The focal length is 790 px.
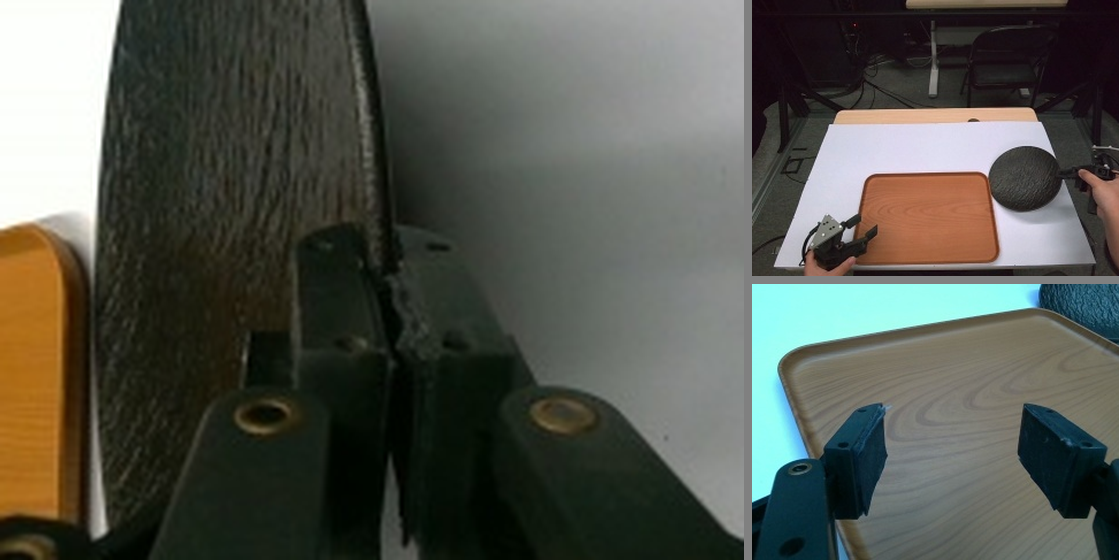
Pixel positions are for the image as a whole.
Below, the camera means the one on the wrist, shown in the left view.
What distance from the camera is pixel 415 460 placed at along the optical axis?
0.080 meters

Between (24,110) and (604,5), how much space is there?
0.827ft

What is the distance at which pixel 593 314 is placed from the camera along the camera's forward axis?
0.171m

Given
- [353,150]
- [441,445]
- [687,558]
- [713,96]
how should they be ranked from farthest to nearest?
[713,96], [353,150], [441,445], [687,558]

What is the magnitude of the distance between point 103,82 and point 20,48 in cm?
7.4

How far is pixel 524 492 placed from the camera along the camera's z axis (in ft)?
0.220

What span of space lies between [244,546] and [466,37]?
16.4 cm

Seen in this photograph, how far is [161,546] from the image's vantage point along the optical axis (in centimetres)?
5.5

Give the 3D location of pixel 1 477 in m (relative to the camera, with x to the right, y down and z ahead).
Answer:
(-0.144, 0.077, 0.298)

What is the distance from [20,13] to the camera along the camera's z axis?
338mm

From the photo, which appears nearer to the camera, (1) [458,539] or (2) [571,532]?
(2) [571,532]

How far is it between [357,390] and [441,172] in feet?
0.412

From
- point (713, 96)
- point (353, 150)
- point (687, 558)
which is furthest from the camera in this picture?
point (713, 96)

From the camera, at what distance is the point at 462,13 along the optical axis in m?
0.197

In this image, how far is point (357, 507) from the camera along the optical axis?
0.259ft

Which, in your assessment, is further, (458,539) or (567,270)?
(567,270)

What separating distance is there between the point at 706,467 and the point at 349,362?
105 mm

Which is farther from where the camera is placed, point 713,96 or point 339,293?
point 713,96

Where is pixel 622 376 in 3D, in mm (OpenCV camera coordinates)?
(50, 19, 166)

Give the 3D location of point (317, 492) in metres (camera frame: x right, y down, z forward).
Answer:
(-0.004, 0.016, 0.061)

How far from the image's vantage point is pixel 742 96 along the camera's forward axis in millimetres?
158

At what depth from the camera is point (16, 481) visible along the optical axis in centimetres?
29.2

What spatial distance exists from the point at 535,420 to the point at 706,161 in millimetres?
108
